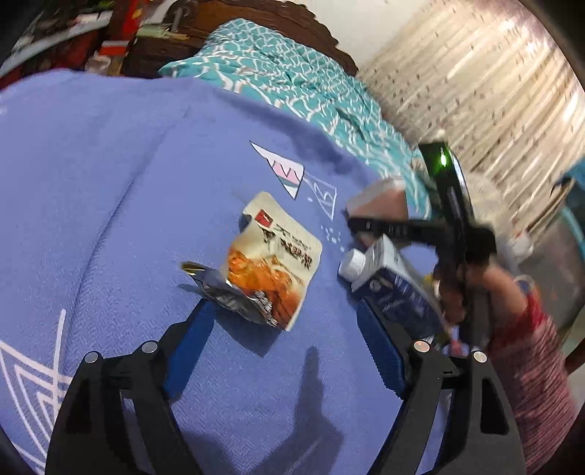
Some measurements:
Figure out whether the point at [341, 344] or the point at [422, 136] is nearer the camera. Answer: point at [341, 344]
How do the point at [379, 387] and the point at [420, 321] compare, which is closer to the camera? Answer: point at [379, 387]
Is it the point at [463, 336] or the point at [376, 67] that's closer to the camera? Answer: point at [463, 336]
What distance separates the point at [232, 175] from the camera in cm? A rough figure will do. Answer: 21
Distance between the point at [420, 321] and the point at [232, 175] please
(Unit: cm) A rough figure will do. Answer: 24
